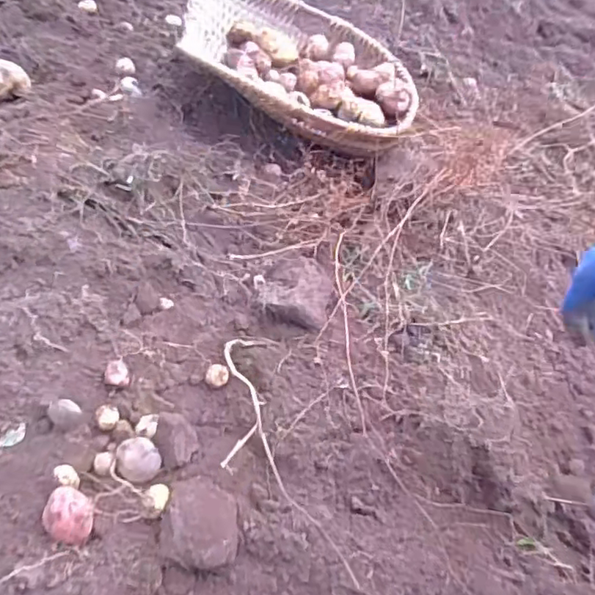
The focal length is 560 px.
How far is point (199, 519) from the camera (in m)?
0.641
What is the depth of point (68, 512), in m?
0.632
